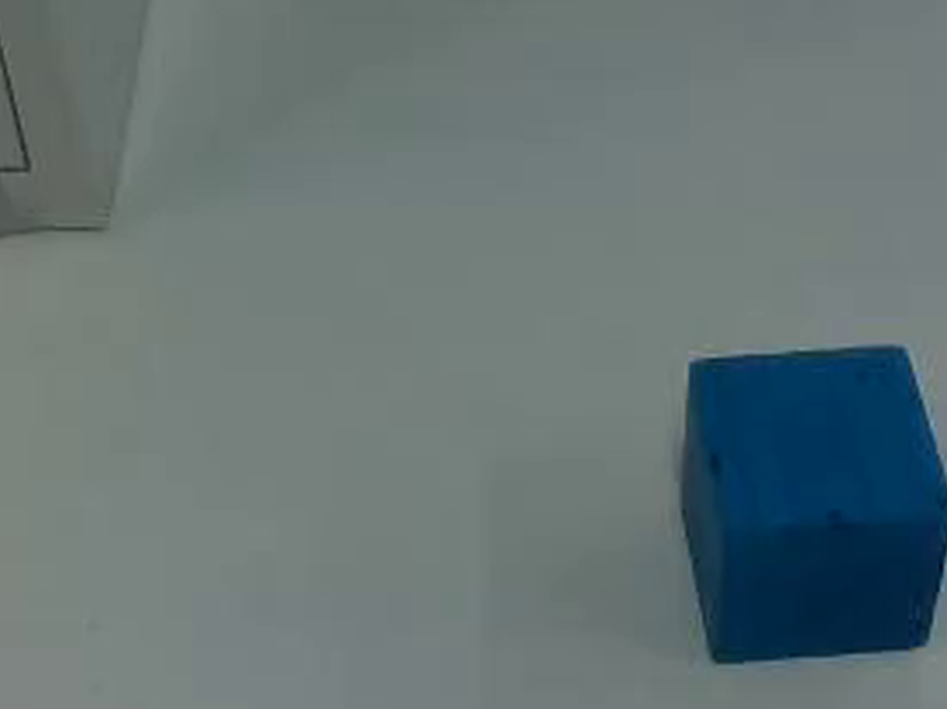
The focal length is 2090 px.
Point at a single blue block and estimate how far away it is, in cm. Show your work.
Position in the image: (817, 497)
Opposite edges: (804, 353), (830, 655)
Apparent span = sqrt((830 - 804)**2 + (655 - 353)**2) = 303 px
Real span ~ 6.7 cm
Distance = focal length * real span / apparent span = 2090 * 6.7 / 303 = 46.2 cm
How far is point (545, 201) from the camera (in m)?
0.569
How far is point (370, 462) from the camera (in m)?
0.514
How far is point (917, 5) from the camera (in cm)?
61.3
